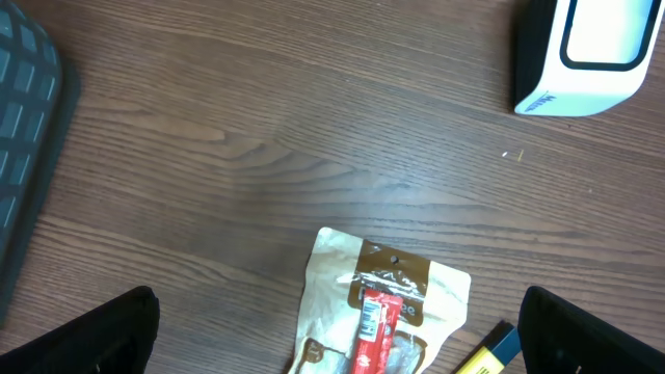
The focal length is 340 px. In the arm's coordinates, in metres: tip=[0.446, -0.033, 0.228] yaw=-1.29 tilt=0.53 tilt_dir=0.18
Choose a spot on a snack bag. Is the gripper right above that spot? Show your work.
Snack bag: at (354, 265)
Going straight down, the gripper lands at: (319, 239)
Gap right in the image: about 0.032 m
Gap up in the image: about -0.023 m
Image right, in the arm's axes = (cos(yaw), sin(yaw)) = (cos(-1.29), sin(-1.29)) = (0.277, -0.961)
Image up, in the arm's axes = (-sin(yaw), cos(yaw)) = (0.961, 0.277)
Move = gap right * image right + gap up * image up = 0.032 * (0.277, -0.961) + (-0.023) * (0.961, 0.277) = (-0.013, -0.037) m
Goal = tip + move = (0.446, -0.033) + (-0.013, -0.037) = (0.433, -0.070) m
Distance to move = sqrt((-0.013)^2 + (-0.037)^2) = 0.039 m
Lined up (within 0.02 m)? 0.039 >= 0.02, so no
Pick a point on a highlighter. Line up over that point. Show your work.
Highlighter: at (495, 353)
Going straight down, the gripper lands at: (319, 239)
Gap right in the image: about 0.164 m
Gap up in the image: about -0.105 m
Image right, in the arm's axes = (cos(yaw), sin(yaw)) = (cos(-1.29), sin(-1.29)) = (0.277, -0.961)
Image up, in the arm's axes = (-sin(yaw), cos(yaw)) = (0.961, 0.277)
Move = gap right * image right + gap up * image up = 0.164 * (0.277, -0.961) + (-0.105) * (0.961, 0.277) = (-0.055, -0.187) m
Goal = tip + move = (0.446, -0.033) + (-0.055, -0.187) = (0.391, -0.220) m
Distance to move = sqrt((-0.055)^2 + (-0.187)^2) = 0.195 m
Lined up before moving (within 0.02 m)? 0.195 >= 0.02, so no
